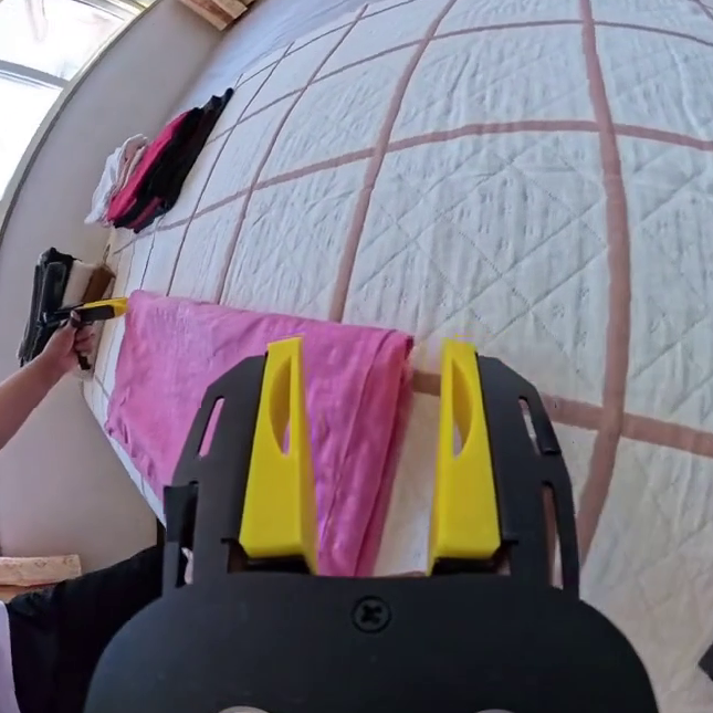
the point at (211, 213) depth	396 millimeters
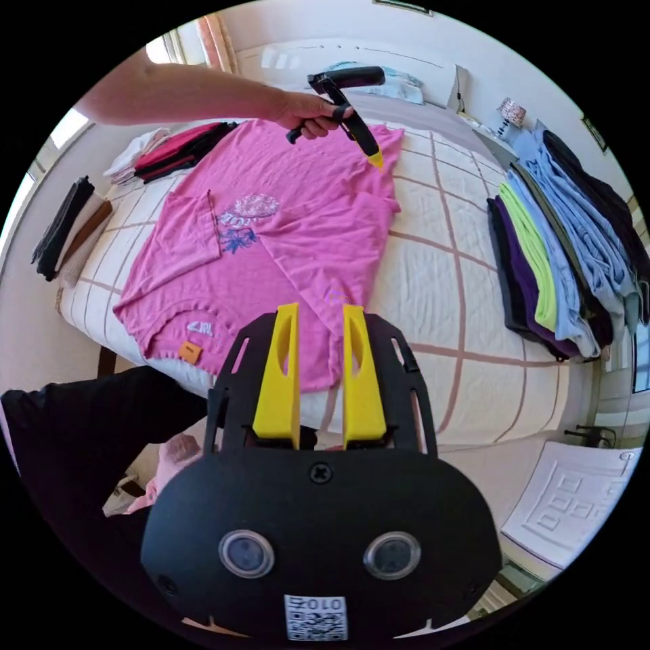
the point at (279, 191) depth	313 millimeters
